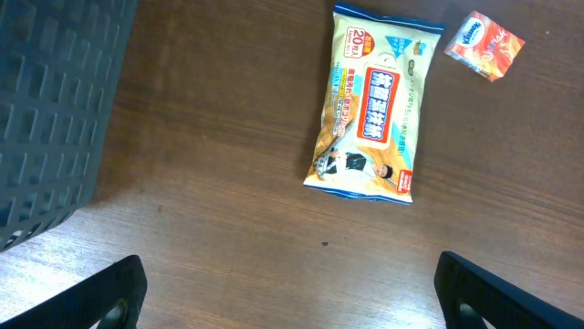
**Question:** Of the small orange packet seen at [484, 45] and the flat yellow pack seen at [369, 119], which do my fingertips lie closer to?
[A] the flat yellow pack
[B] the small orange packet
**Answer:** A

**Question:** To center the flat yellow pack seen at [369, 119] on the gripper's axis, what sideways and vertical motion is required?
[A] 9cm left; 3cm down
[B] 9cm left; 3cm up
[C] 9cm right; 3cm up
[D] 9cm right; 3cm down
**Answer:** D

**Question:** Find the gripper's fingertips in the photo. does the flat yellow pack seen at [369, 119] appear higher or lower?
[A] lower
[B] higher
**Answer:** B

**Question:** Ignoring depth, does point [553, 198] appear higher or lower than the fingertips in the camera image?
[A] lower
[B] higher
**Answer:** B

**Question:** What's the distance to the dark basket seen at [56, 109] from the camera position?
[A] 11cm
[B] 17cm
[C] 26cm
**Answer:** C

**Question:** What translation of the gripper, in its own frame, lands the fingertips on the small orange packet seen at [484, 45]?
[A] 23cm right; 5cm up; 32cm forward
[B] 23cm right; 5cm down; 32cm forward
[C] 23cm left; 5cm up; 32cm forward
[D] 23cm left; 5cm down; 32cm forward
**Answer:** A

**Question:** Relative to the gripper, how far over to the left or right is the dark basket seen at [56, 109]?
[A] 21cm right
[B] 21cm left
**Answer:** B

